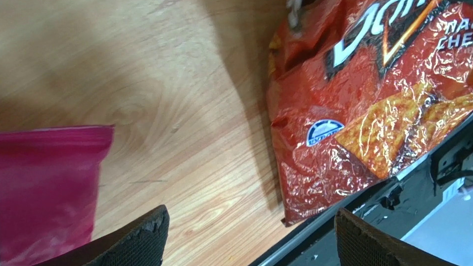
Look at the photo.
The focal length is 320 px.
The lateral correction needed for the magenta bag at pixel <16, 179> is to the left.
